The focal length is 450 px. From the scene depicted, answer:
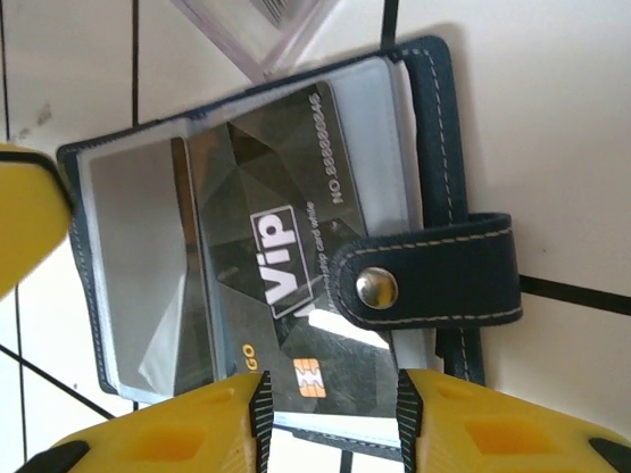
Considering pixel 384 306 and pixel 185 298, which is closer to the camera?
pixel 384 306

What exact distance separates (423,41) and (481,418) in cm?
7.8

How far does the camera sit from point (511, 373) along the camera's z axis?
10.4 cm

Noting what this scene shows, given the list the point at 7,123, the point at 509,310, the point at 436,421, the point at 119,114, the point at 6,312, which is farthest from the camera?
the point at 6,312

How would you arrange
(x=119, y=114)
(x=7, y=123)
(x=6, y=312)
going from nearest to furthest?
(x=119, y=114) < (x=7, y=123) < (x=6, y=312)

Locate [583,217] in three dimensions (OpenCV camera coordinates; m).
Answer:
(0.056, -0.004, 0.092)

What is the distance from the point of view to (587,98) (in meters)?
0.09

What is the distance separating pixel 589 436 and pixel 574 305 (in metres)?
0.04

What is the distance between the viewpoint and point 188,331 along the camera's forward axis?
14.9 cm

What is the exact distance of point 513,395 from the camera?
0.10m

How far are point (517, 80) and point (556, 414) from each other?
6.7 cm

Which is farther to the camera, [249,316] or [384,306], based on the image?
[249,316]

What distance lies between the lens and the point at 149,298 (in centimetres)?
15.8

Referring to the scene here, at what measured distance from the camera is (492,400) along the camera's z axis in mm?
75

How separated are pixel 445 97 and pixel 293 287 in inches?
2.42

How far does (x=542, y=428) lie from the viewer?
6.6 centimetres

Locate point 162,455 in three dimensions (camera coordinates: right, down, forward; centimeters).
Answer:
(-2.5, 3.5, 7.3)

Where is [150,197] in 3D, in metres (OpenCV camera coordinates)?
(-0.055, -0.013, 0.150)

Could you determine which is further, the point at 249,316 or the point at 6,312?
the point at 6,312

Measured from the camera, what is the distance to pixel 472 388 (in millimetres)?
79

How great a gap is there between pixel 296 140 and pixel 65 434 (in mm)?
209

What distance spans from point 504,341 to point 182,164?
0.339 feet

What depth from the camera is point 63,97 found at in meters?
0.19
